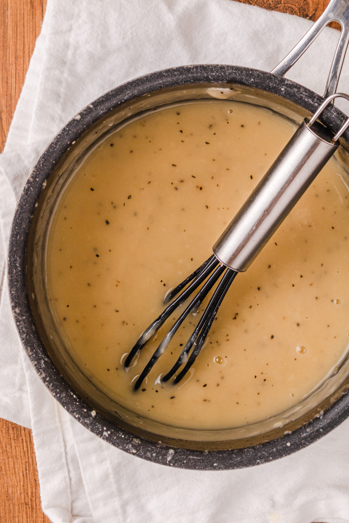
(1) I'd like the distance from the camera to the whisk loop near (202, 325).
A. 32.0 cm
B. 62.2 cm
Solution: A
